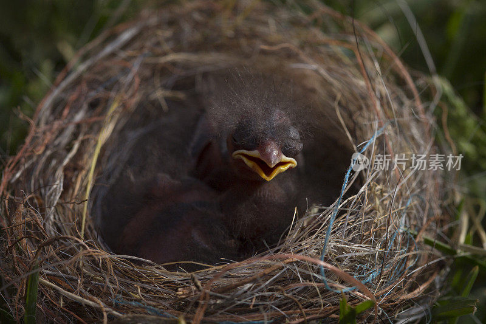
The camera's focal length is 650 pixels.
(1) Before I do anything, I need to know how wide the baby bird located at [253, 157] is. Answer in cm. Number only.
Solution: 2.2
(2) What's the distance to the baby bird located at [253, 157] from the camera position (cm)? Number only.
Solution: 12.6
